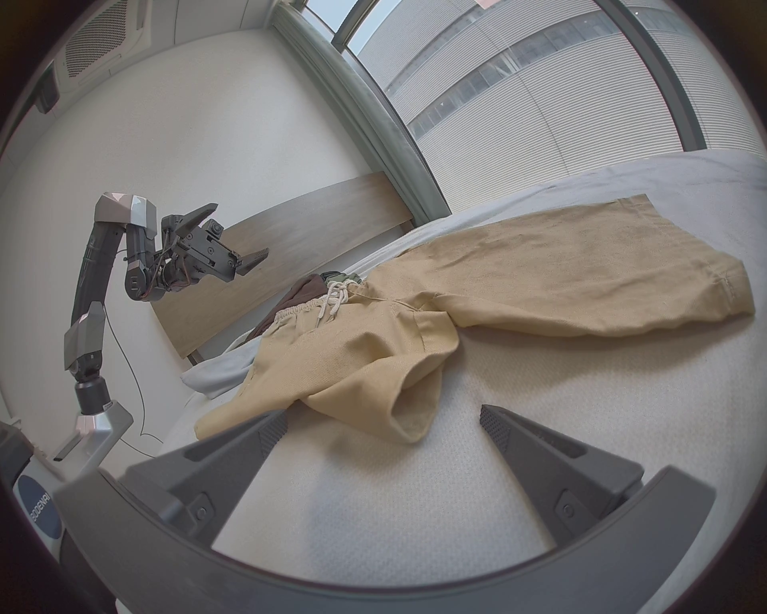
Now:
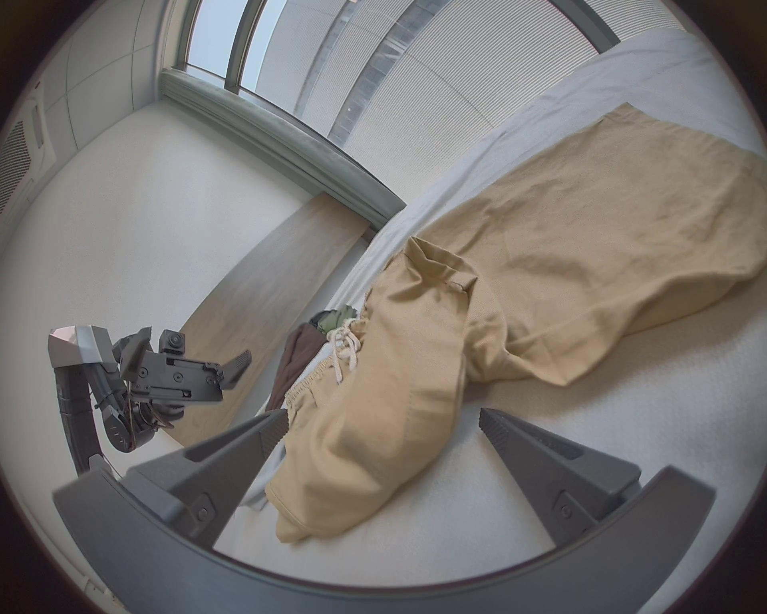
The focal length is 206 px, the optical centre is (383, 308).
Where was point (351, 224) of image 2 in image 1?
[395, 211]
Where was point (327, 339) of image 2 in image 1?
[327, 291]
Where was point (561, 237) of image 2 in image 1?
[505, 273]
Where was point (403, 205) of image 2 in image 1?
[447, 213]
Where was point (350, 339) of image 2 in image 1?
[342, 293]
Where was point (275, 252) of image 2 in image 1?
[317, 207]
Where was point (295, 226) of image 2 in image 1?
[344, 191]
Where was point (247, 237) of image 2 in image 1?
[299, 184]
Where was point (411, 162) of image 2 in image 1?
[471, 178]
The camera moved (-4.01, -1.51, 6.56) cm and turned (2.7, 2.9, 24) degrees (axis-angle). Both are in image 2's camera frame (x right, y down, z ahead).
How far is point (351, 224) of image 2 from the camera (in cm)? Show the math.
Same point in image 1: (395, 211)
Lens distortion: small
With the camera's turn undone = (395, 211) rotated by (-2.7, -2.9, -24) degrees = (347, 228)
Shift in x = 347 - 351 = -4 px, too small to triangulate
Depth by eye ≈ 122.8 cm
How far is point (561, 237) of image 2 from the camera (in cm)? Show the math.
Same point in image 1: (505, 273)
Lens distortion: too large to triangulate
Depth by eye ≈ 10.8 cm
